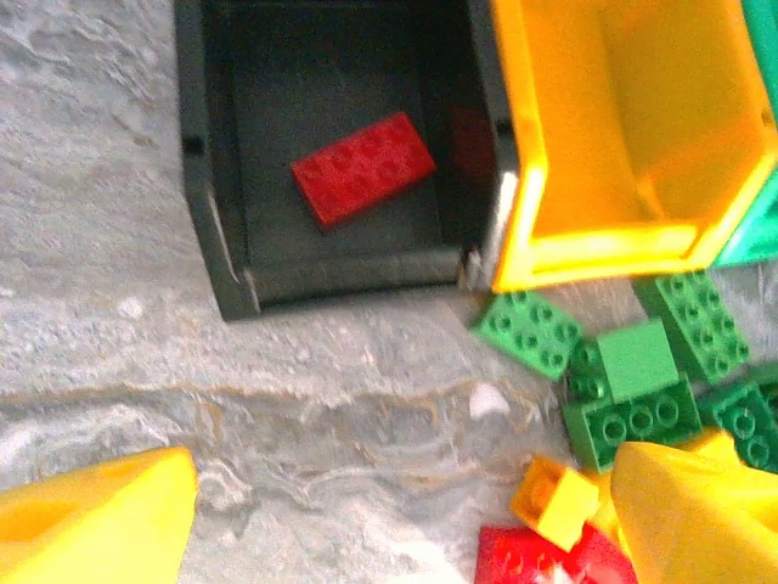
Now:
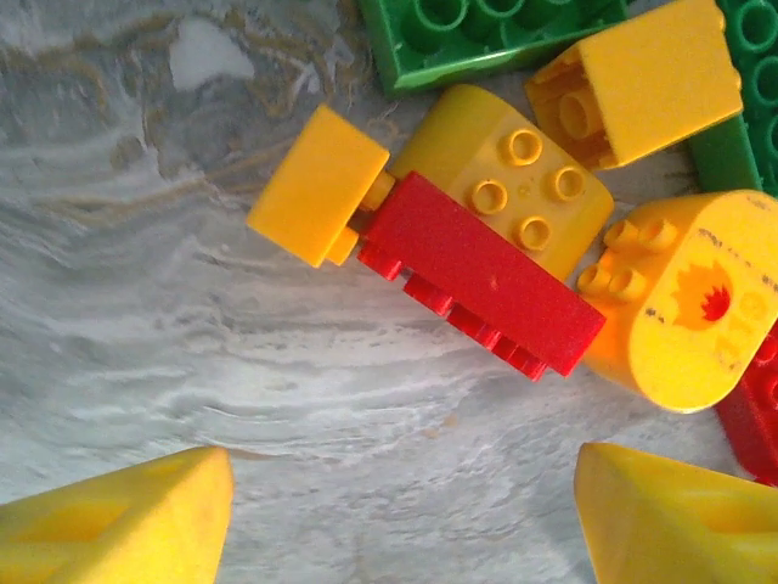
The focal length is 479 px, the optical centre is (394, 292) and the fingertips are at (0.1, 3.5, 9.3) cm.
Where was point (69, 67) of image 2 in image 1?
[423, 405]
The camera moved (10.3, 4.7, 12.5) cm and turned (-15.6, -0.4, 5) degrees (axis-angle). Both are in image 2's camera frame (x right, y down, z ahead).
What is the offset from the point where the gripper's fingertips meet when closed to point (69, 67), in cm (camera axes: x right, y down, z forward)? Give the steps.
In image 1: (423, 405)
Lens distortion: small
Corrected for the turn = (423, 405) rotated by (15.6, 0.4, -5) degrees = (429, 270)
Parallax in x = 429 - 69 = 360 px
Pixels from centre = 429 - 394 = 35 px
Depth = (focal length × move right - pixels from centre × move ahead) / parallax = (479 × 10.3 - 35 × 12.5) / 360 = (4933.7 - 437.5) / 360 = 4496.2 / 360 = 12.5 cm
Right of the camera ≈ -8.6 cm
Down from the camera ≈ -6.0 cm
From the fingertips = (right, down, depth) - fingertips = (-8.6, -6.0, 12.5) - (0.1, 3.5, 9.3) = (-8.7, -9.5, 3.2) cm
Between the fingers? no
